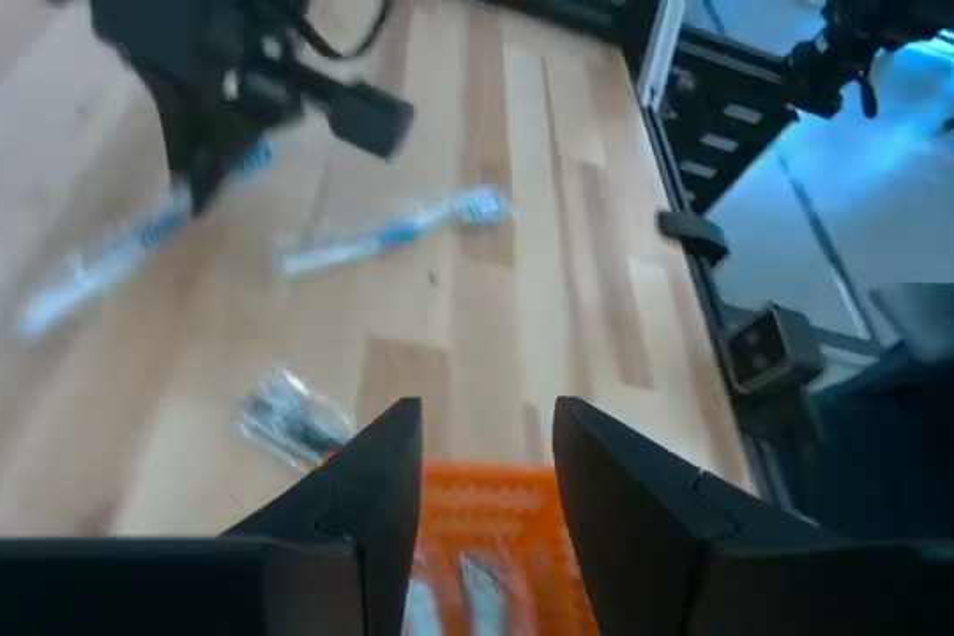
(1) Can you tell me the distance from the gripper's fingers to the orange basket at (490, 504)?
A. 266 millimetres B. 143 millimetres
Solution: B
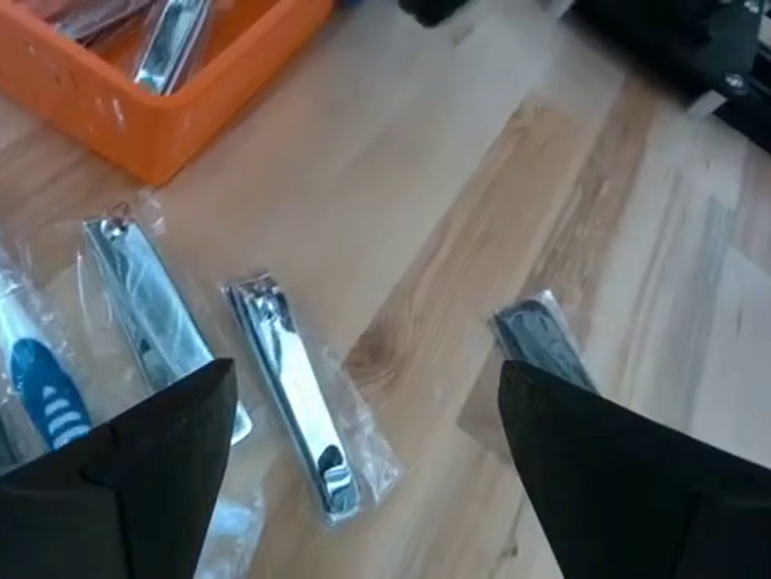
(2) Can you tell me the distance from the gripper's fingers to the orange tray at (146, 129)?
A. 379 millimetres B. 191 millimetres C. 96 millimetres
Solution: C
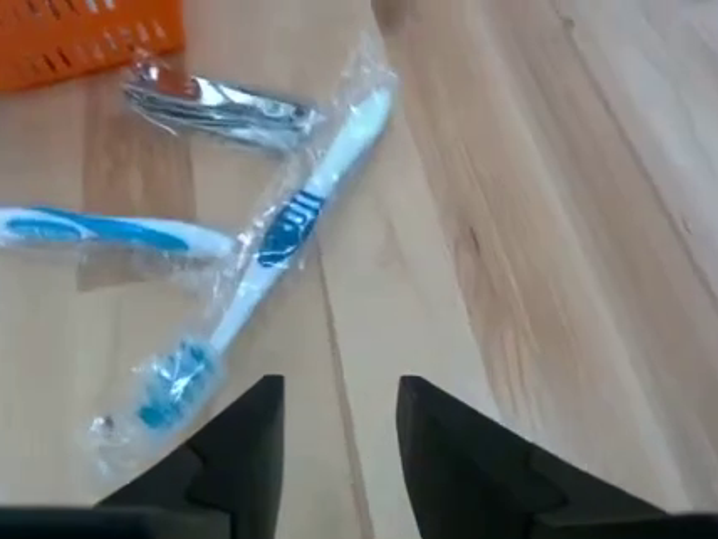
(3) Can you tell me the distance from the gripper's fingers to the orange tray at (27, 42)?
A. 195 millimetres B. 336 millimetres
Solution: A
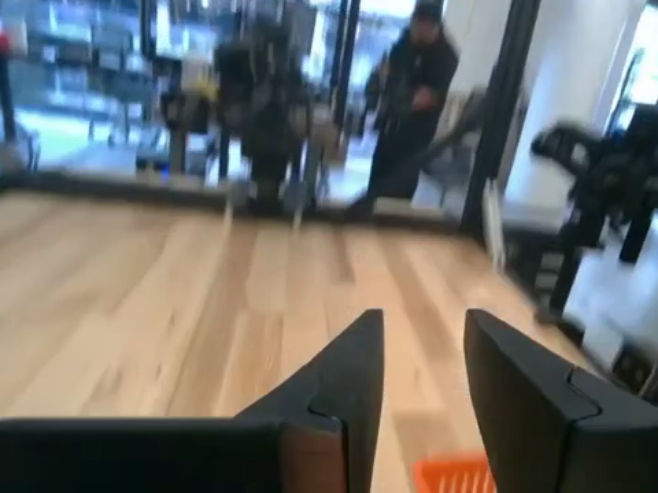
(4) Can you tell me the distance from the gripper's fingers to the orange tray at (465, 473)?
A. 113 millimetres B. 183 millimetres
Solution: B
